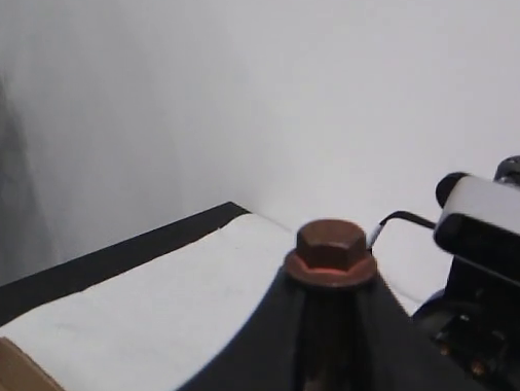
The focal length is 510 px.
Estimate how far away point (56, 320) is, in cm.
59.0
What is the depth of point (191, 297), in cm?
69.6
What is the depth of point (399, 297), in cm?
83.4
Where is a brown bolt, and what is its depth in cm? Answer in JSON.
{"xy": [331, 258], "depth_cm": 10.4}
